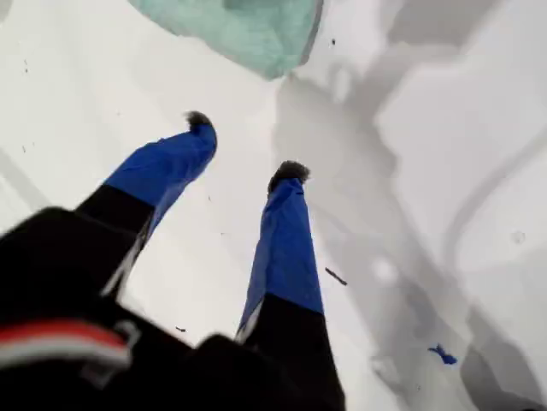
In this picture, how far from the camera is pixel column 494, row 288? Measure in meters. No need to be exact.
Approx. 0.19 m
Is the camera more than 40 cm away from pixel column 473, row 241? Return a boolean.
False
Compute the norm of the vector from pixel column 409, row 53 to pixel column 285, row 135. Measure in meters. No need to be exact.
Approx. 0.08 m
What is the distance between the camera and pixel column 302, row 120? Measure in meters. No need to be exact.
Approx. 0.22 m
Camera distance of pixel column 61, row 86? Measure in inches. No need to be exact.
Approx. 14 in
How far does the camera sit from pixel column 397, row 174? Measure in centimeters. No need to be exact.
Approx. 20 cm
